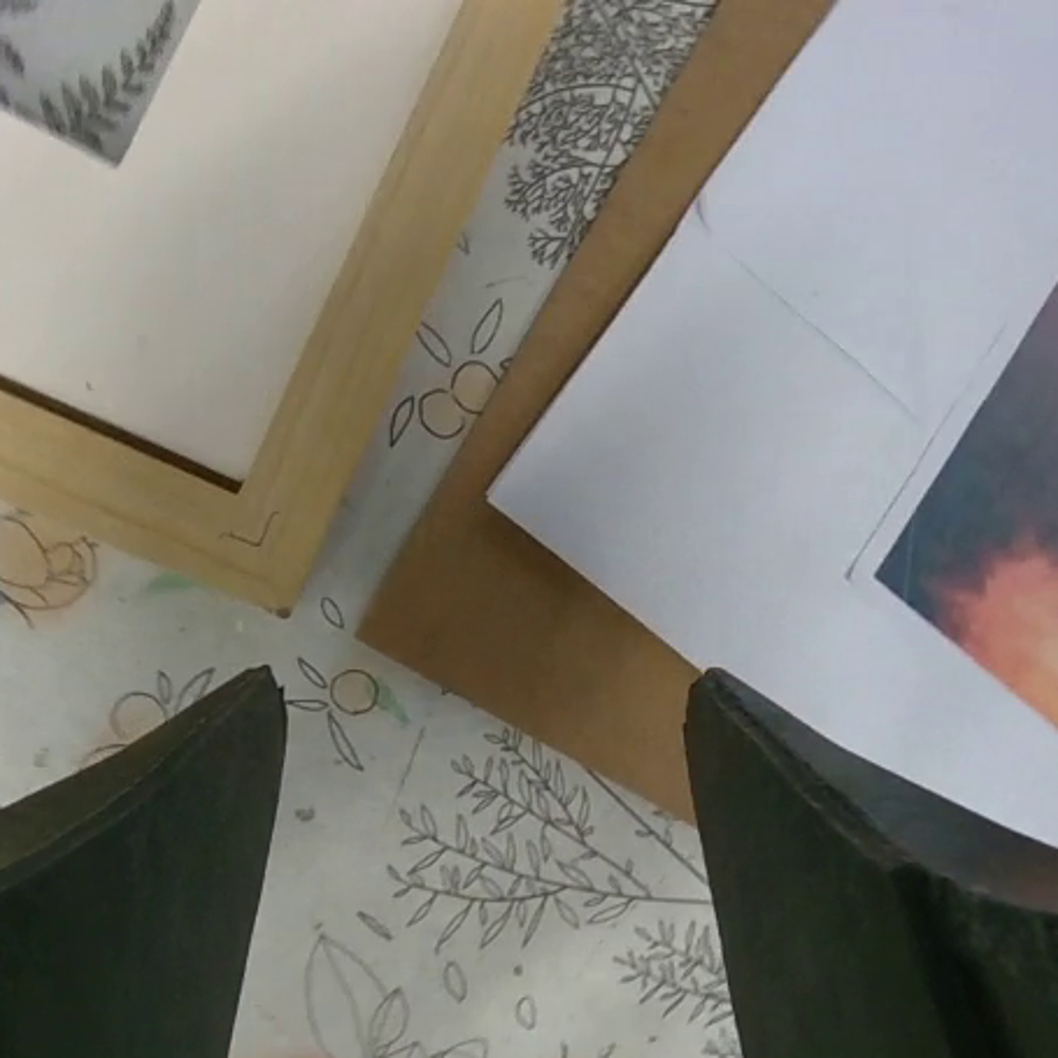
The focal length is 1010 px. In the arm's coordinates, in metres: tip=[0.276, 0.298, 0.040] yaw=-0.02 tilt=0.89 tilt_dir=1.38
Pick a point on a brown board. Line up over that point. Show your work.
Brown board: at (494, 622)
Where the gripper would land: (446, 672)
Gap right in the image ~ 0.009 m
Gap up in the image ~ 0.008 m
Image right, in the arm's axes = (cos(yaw), sin(yaw)) = (cos(-0.02), sin(-0.02)) = (1.000, -0.020)
Image up, in the arm's axes = (-sin(yaw), cos(yaw)) = (0.020, 1.000)
Move = gap right * image right + gap up * image up = 0.009 * (1.000, -0.020) + 0.008 * (0.020, 1.000) = (0.009, 0.008) m
New position = tip + move = (0.276, 0.298) + (0.009, 0.008) = (0.285, 0.306) m
Distance to move = sqrt(0.009**2 + 0.008**2) = 0.012 m
Lined up before the move (within 0.02 m)? 0.012 < 0.02, so yes
